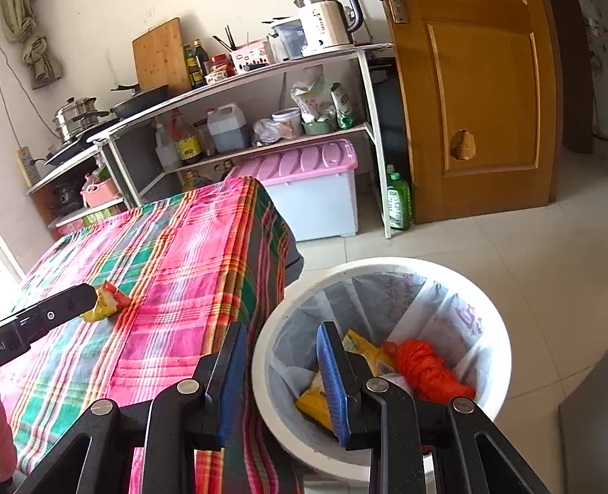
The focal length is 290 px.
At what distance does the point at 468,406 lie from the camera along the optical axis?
0.213ft

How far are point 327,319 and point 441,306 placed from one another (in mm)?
138

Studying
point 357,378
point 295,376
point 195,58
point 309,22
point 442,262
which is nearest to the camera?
point 357,378

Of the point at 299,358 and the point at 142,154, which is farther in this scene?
the point at 142,154

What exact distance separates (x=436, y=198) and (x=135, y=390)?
1.169 metres

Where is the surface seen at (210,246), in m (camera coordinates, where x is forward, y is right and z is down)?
(0.356, -0.118, -0.001)

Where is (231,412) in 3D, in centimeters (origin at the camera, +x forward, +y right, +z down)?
(7.5, -2.1, 5.0)

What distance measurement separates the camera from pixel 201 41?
1.063m

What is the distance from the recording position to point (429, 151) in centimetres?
98.0

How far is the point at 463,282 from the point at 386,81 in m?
1.071

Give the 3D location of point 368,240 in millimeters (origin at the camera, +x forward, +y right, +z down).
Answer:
(1147, 259, -26)

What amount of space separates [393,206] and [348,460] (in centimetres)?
101.5

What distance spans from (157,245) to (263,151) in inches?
40.12

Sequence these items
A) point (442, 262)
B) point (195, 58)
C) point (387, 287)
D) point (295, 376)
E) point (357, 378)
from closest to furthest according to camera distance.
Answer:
1. point (357, 378)
2. point (295, 376)
3. point (387, 287)
4. point (442, 262)
5. point (195, 58)

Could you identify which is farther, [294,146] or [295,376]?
[294,146]

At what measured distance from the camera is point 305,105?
106.1 cm

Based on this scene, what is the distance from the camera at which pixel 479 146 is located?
0.943 meters

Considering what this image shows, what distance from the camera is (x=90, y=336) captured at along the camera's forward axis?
261 millimetres

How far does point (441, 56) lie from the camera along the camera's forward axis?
0.764 metres

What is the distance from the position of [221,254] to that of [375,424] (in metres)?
0.299

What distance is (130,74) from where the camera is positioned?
114.6 cm

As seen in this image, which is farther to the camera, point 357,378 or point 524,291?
point 524,291

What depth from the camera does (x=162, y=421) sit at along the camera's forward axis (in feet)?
0.184
